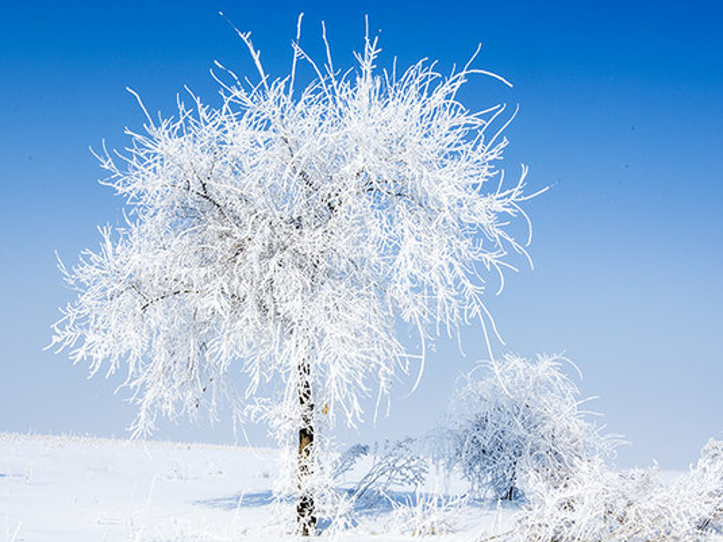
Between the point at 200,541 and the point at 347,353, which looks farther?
the point at 347,353

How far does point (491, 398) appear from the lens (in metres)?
12.9

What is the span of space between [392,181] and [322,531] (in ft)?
14.1

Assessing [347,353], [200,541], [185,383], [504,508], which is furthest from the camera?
[504,508]

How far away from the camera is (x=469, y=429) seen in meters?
12.9

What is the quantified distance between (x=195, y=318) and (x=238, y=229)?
147 centimetres

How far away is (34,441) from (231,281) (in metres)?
15.6

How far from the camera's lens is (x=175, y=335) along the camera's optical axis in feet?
31.8

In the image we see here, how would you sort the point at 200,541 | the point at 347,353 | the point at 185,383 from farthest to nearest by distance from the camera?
the point at 185,383 → the point at 347,353 → the point at 200,541

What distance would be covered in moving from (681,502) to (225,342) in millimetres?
5494

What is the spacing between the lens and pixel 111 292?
9.53 meters

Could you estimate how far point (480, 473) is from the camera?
12803mm

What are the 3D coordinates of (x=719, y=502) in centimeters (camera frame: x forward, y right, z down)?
(986, 468, 302)

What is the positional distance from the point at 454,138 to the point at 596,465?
418 centimetres

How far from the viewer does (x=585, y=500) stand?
7.76 m

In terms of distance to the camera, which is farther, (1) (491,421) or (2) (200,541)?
(1) (491,421)

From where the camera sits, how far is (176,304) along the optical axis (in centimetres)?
962

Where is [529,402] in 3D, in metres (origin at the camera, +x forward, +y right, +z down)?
(12.57, 2.77, 2.17)

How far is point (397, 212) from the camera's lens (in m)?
9.05

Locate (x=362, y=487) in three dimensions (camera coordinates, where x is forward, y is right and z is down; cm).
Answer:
(1043, 2, 298)

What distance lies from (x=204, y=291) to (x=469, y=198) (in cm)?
331

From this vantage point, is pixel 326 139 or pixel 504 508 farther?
pixel 504 508

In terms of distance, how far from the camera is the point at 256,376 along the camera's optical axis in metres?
9.11
